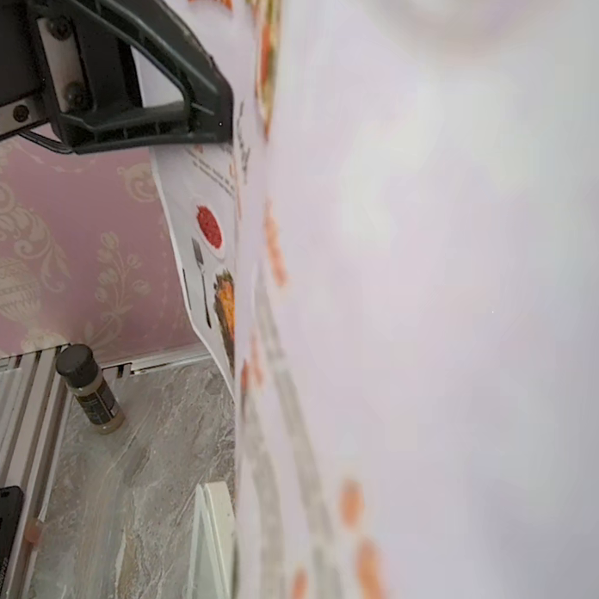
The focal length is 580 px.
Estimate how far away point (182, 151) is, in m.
0.187
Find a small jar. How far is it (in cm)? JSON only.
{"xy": [78, 367], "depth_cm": 62.5}
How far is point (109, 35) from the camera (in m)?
0.183
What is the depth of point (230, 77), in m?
0.146
